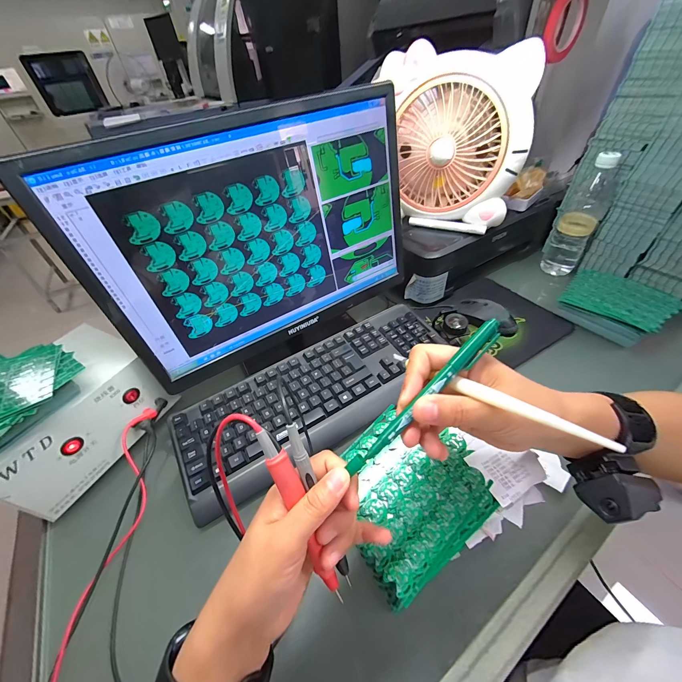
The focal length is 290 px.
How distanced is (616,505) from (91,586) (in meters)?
0.501

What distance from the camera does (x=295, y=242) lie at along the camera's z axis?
16.60 inches

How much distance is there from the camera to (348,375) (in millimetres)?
457

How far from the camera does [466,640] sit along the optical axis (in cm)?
27.2

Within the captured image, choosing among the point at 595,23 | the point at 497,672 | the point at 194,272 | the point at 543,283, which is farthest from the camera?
the point at 595,23

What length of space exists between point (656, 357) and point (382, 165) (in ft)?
1.692

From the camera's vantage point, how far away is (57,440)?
1.124 ft

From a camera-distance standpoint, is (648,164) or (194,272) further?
(648,164)

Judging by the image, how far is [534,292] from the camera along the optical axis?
71.1 centimetres

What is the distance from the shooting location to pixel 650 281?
1.793 feet

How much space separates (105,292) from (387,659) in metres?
0.464

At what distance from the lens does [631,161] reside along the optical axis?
1.695 feet

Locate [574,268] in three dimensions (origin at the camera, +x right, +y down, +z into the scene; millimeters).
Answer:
(497, -155, 629)

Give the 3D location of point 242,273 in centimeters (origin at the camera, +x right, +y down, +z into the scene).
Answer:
(-13.4, -9.2, 40.1)

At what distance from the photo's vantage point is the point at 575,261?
0.622 metres

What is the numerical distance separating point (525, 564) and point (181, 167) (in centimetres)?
55.4

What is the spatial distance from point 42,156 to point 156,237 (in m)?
0.102

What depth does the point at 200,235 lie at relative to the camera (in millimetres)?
355

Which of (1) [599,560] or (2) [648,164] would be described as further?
(1) [599,560]

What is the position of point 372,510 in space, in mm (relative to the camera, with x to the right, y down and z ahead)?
(29, 152, 265)

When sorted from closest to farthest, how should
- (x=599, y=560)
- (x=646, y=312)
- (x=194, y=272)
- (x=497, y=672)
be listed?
(x=497, y=672), (x=194, y=272), (x=646, y=312), (x=599, y=560)

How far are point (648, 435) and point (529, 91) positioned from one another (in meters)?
0.495

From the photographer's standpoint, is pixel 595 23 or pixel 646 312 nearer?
pixel 646 312
